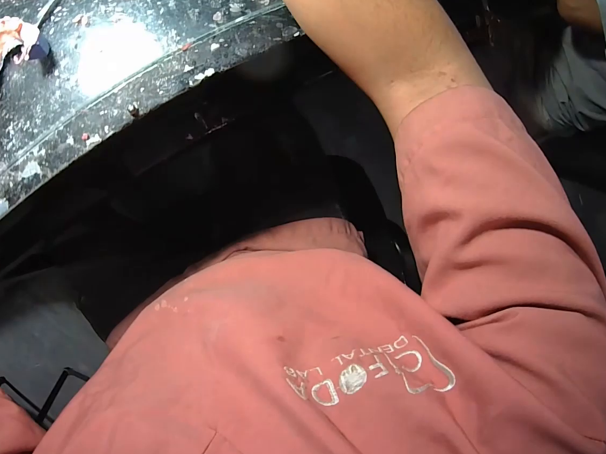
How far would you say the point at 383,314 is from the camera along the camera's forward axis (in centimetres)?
20.3

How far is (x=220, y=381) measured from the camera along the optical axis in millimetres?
200

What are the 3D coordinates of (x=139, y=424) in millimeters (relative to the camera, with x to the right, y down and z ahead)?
(-95, 125, 159)

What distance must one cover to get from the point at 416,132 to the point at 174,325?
0.242m

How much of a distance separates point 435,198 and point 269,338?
0.128 m

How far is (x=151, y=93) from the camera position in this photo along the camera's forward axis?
20.5 centimetres

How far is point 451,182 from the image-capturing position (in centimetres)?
16.1

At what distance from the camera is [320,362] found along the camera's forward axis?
0.600 feet

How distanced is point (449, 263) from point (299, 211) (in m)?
0.283

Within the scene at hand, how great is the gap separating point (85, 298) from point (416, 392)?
47.4cm

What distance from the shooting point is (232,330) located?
8.63 inches

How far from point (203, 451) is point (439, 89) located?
24.6cm

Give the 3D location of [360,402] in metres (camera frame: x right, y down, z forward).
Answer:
(0.034, 0.088, 0.151)

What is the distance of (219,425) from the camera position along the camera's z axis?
0.159 metres

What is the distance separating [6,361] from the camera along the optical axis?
804 millimetres

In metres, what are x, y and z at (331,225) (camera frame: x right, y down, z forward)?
(0.038, -0.002, 0.435)

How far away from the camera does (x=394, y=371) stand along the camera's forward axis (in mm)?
156
